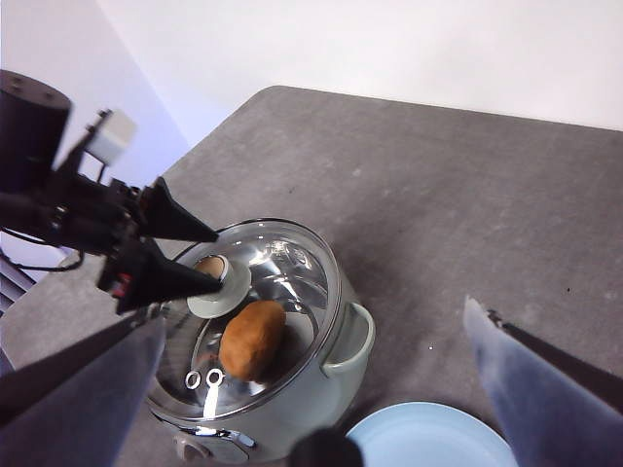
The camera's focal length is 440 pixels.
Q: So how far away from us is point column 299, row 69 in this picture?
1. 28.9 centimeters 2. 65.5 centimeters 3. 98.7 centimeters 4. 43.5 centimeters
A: 3. 98.7 centimeters
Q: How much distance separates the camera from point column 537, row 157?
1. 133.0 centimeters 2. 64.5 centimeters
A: 2. 64.5 centimeters
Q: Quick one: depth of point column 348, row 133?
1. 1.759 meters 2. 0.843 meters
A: 2. 0.843 meters
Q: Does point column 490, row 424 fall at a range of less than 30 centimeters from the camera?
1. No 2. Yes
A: 1. No
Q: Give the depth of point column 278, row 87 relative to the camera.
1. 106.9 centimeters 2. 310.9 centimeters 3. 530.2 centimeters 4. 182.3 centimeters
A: 1. 106.9 centimeters
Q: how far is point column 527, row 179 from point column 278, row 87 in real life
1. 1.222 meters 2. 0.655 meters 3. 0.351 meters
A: 2. 0.655 meters
